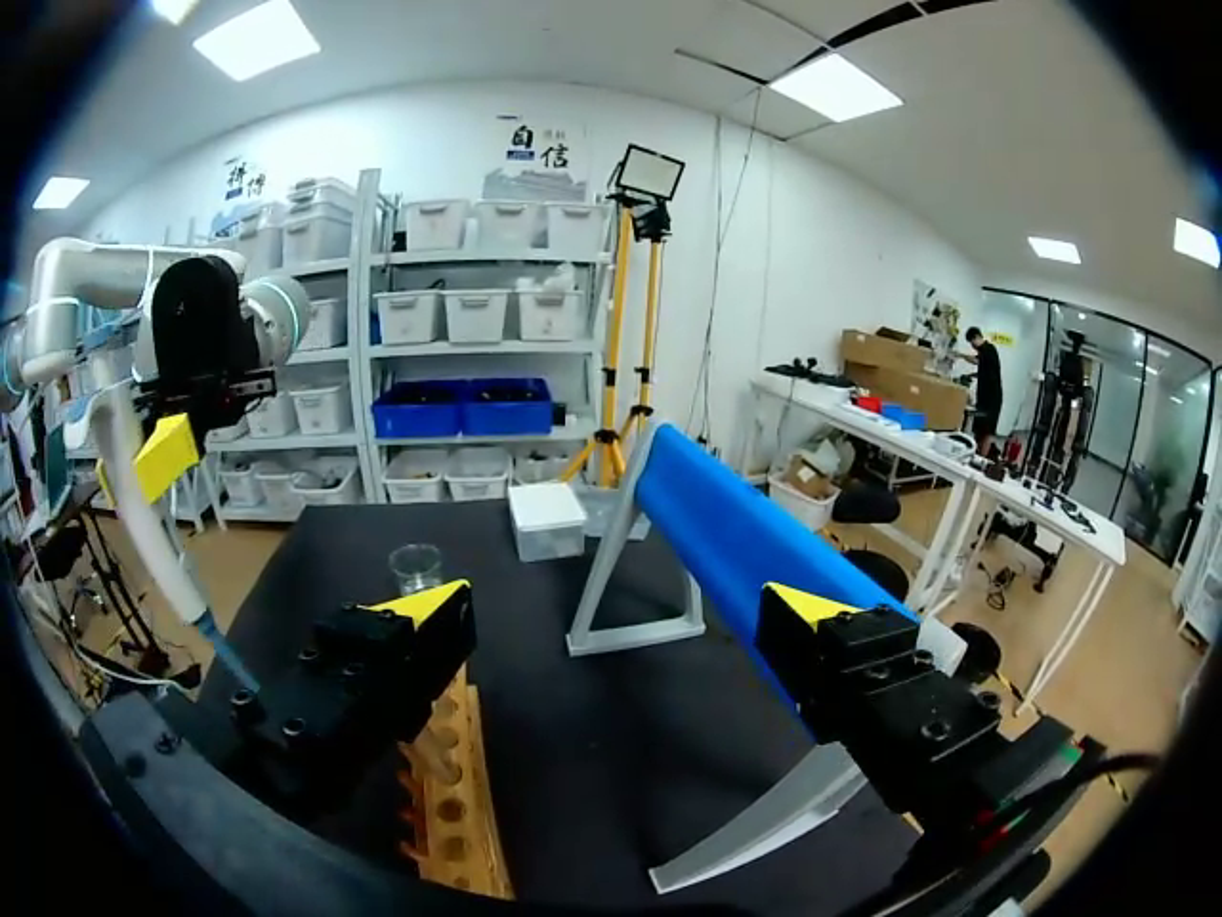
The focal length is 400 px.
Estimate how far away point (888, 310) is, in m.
3.017
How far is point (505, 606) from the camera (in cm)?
47.5
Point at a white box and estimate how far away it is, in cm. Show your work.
Position in the image: (548, 516)
Endpoints: (513, 525), (585, 516)
Apparent size = sqrt((585 - 513)^2 + (525 - 516)^2) = 73 px
Real size: about 10.6 cm
Depth = focal length * real size / apparent size = 400 * 10.6 / 73 = 58.1 cm
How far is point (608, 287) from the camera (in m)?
2.079
